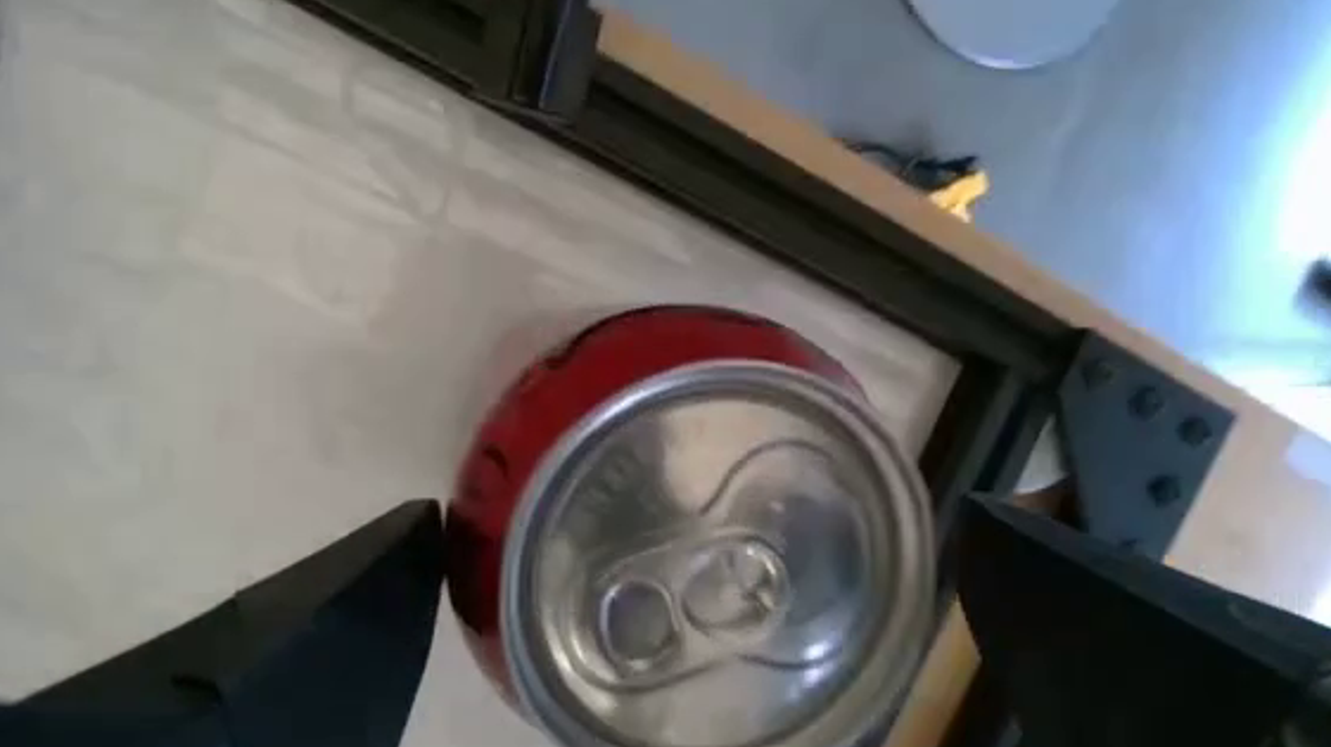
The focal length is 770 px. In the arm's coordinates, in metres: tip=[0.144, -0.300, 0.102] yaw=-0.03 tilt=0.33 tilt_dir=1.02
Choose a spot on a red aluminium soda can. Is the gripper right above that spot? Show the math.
Red aluminium soda can: pixel (689, 527)
Where the gripper would land: (705, 542)
Gap right in the image ≈ -0.007 m
Gap up in the image ≈ 0.007 m
Image right, in the arm's axes = (cos(yaw), sin(yaw)) = (cos(-0.03), sin(-0.03)) = (1.000, -0.030)
Image up, in the arm's axes = (-sin(yaw), cos(yaw)) = (0.030, 1.000)
Move = gap right × image right + gap up × image up = -0.007 × (1.000, -0.030) + 0.007 × (0.030, 1.000) = (-0.007, 0.007) m
Goal = tip + move = (0.144, -0.300) + (-0.007, 0.007) = (0.137, -0.293) m
Length of the move = √((-0.007)² + 0.007²) = 0.010 m
Lined up (within 0.02 m)? 0.010 < 0.02, so yes
